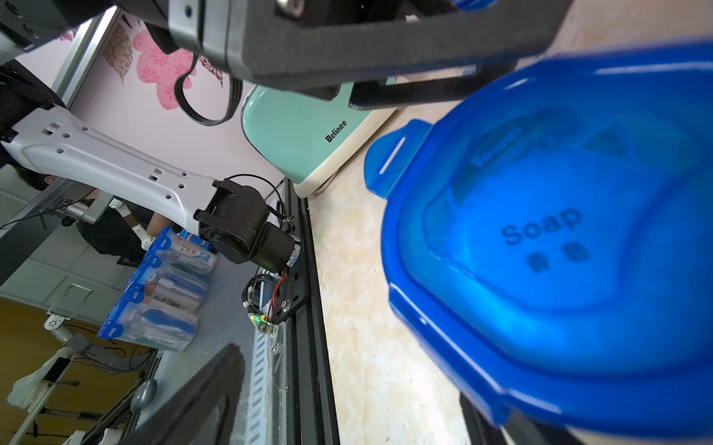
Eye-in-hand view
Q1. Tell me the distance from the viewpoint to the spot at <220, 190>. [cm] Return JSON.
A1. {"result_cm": 33.7}

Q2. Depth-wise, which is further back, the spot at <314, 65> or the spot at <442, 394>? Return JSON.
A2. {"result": "spot at <442, 394>"}

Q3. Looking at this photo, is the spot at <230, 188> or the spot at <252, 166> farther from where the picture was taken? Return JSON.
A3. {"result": "spot at <252, 166>"}

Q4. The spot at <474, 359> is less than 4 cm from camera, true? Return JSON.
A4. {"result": false}

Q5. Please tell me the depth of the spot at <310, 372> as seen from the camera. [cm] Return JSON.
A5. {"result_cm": 27.3}

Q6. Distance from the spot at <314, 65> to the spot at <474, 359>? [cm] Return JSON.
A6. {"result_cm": 8.5}

